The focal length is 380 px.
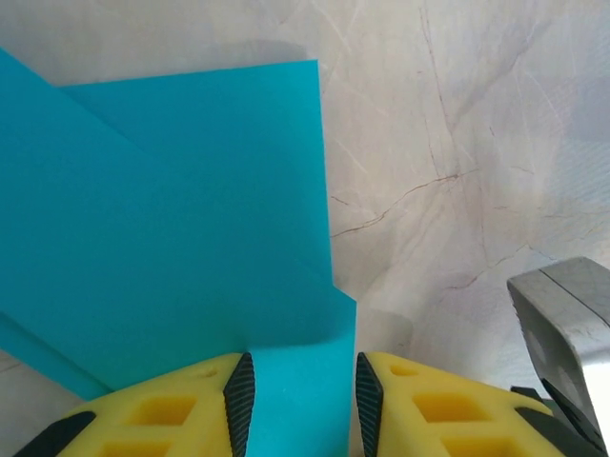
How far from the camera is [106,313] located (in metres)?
0.068

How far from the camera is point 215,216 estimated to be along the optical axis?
0.251 feet

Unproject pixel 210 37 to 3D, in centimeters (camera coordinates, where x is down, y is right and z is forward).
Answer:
(-3.4, -1.6, 6.6)

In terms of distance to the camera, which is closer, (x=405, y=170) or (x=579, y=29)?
(x=405, y=170)

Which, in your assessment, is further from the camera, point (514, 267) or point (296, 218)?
point (514, 267)

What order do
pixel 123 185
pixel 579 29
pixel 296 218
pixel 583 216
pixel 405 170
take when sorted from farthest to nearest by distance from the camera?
pixel 583 216
pixel 579 29
pixel 405 170
pixel 296 218
pixel 123 185

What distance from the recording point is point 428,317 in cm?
14.3

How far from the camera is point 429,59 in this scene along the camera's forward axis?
10.1 centimetres

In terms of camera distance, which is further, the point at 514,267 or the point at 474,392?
the point at 514,267

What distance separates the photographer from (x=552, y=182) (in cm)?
17.9

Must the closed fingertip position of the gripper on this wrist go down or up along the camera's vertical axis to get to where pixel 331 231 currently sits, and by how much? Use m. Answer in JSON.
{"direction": "up", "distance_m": 0.035}

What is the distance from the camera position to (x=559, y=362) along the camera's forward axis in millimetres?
97

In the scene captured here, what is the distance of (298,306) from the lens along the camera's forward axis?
98 mm

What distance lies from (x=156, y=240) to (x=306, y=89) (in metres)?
0.043

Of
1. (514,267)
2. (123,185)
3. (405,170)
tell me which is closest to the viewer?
(123,185)

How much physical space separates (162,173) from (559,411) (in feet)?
0.519

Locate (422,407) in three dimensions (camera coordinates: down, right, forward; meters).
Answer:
(0.034, 0.023, 0.071)

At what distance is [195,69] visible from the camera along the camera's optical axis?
0.066 metres

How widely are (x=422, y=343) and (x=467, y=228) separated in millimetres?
48

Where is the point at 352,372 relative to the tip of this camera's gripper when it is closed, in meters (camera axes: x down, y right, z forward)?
(0.011, 0.016, 0.028)

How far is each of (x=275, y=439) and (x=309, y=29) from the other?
0.349 feet

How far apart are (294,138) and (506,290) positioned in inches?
6.00

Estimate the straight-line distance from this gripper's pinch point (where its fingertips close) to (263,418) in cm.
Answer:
2.1

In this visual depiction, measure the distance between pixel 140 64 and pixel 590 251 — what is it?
29.8 cm

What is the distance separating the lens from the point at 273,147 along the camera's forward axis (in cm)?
7.9

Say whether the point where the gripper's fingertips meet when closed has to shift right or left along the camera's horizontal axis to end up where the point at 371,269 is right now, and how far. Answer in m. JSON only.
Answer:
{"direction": "right", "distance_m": 0.021}

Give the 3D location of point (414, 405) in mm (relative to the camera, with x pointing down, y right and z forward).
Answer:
(32, 21, 67)
